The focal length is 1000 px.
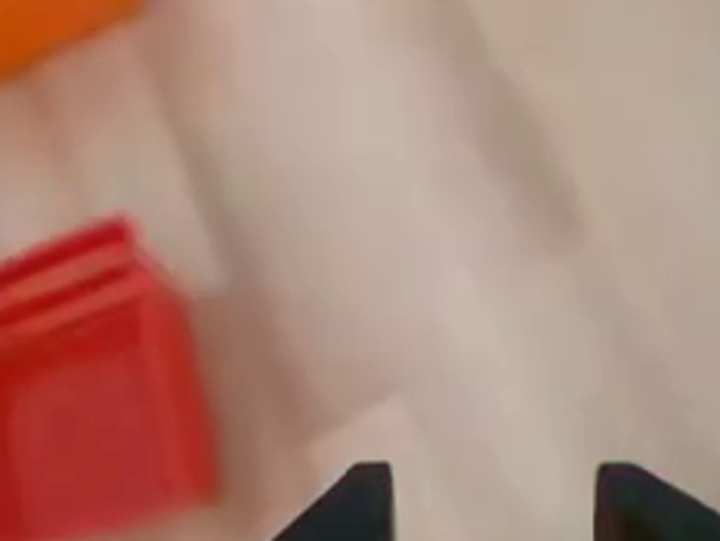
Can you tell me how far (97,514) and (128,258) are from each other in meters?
0.112

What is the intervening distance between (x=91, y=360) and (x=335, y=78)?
0.522ft

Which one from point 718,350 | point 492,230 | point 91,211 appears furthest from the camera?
point 91,211

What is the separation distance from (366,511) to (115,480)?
34.4cm

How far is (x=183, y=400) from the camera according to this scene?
0.373 meters

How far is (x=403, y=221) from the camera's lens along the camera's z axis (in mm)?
403

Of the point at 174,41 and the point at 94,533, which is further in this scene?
the point at 174,41

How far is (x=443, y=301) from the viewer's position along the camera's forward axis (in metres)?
0.388

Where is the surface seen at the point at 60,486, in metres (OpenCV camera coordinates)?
(-0.125, 0.091, 0.422)

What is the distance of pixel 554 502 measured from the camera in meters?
0.352

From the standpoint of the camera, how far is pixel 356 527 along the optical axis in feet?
0.284

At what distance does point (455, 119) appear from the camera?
1.338 feet

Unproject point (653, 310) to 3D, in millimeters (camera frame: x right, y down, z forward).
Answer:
(107, 15, 359)

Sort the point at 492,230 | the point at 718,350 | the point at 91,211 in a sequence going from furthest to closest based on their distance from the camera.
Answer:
1. the point at 91,211
2. the point at 492,230
3. the point at 718,350

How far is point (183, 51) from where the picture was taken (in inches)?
18.28

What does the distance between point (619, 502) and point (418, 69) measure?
345mm

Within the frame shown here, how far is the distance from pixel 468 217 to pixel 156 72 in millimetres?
168

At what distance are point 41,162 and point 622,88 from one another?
26.5 centimetres

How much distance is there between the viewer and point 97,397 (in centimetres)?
42.8

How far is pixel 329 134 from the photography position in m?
0.426

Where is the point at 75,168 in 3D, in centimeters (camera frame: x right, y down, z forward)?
(-12.9, -4.6, 46.7)

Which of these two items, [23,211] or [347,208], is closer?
[347,208]
